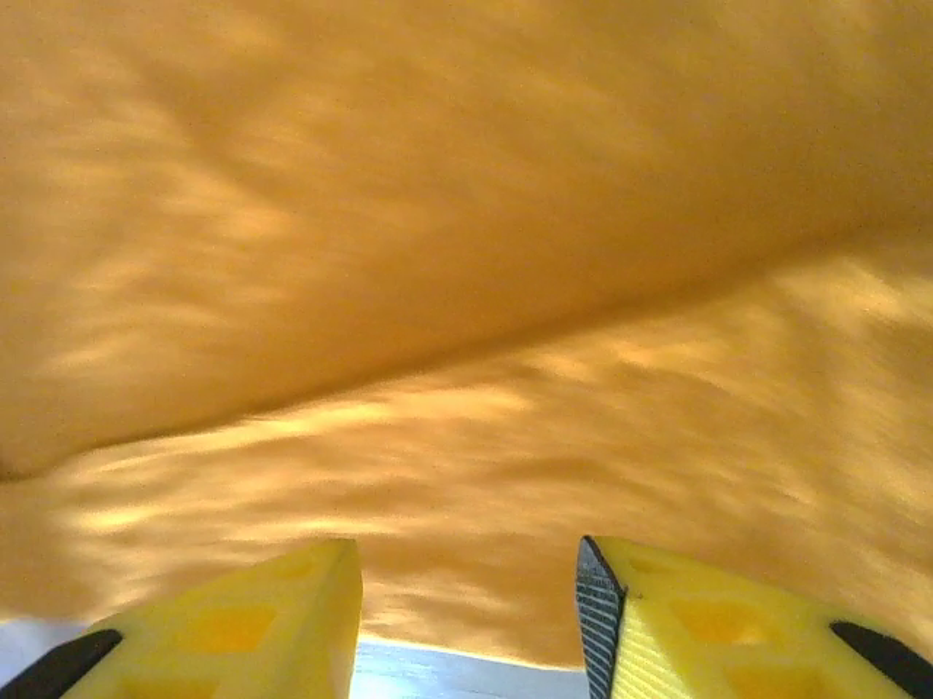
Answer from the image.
Projected onto the approach axis, the distance from the fingertips to the cloth at pixel (x=467, y=291) comes to three inches.
